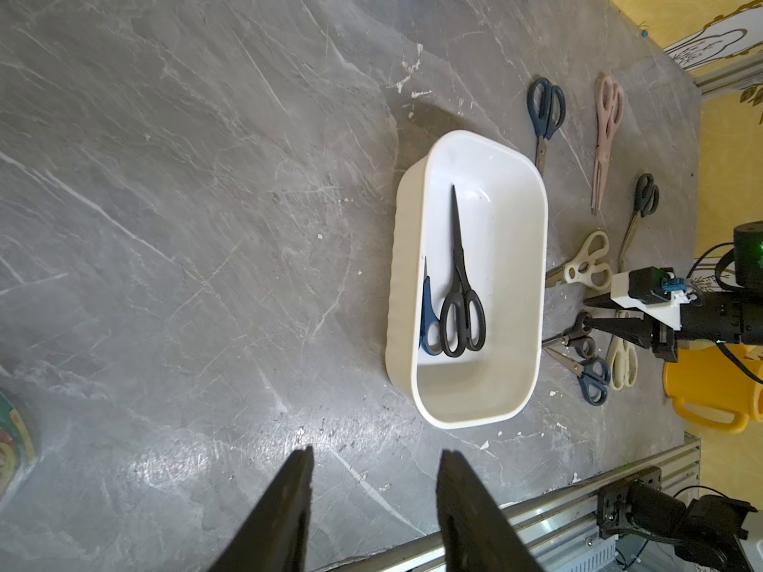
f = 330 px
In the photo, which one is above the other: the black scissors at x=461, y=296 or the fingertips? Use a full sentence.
The black scissors at x=461, y=296 appears above the fingertips in the photo.
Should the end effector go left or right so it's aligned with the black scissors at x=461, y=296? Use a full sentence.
Relative to the gripper, the black scissors at x=461, y=296 is on the right.
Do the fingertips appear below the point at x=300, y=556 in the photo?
No.
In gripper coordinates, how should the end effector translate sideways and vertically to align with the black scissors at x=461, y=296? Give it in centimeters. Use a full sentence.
To center the black scissors at x=461, y=296 on the tool axis, the gripper moves 10 cm to the right and 8 cm down.
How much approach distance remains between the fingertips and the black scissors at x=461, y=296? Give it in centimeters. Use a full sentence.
The axial distance from the jaws to the black scissors at x=461, y=296 is 25 cm.
